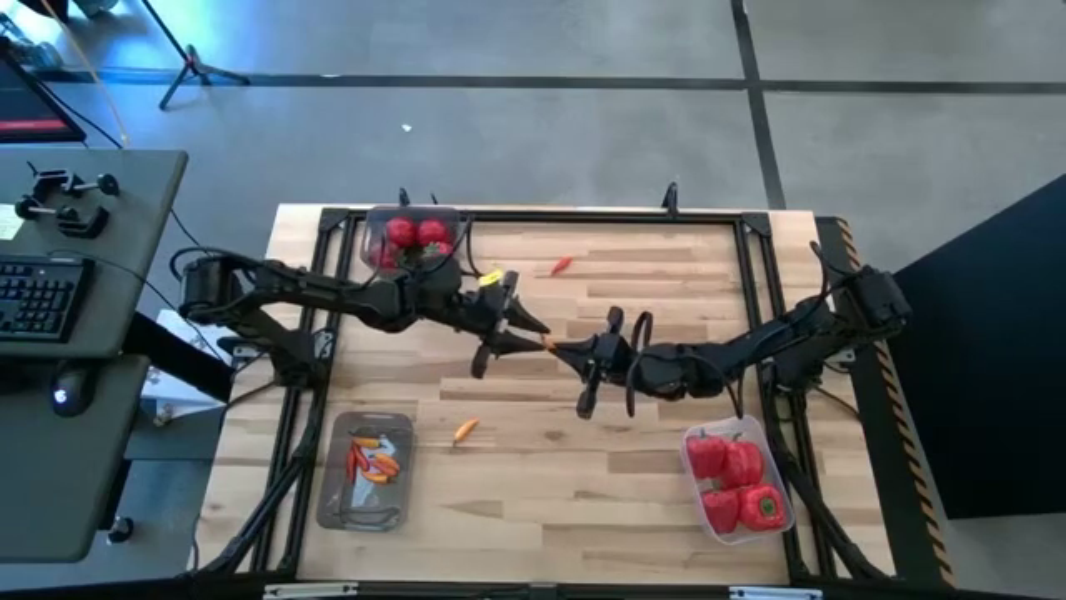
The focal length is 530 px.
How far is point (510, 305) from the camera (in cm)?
85.3
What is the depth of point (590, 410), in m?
0.80
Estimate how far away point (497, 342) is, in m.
0.81
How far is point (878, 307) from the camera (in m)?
0.67
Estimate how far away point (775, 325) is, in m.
0.72
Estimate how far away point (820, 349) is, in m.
0.82
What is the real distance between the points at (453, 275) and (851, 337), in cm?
54.1
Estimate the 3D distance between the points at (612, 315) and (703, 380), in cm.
16.9
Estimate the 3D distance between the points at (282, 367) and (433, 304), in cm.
31.5
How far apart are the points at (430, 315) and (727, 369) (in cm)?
45.3
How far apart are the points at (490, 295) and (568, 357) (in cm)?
17.0
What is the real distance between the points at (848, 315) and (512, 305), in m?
0.48
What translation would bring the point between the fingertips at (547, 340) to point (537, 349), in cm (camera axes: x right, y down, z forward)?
-1.6, 1.2, -1.0
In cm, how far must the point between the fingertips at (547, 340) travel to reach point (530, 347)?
3.2
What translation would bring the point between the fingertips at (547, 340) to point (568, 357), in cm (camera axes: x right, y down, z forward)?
3.4, 2.6, -0.2
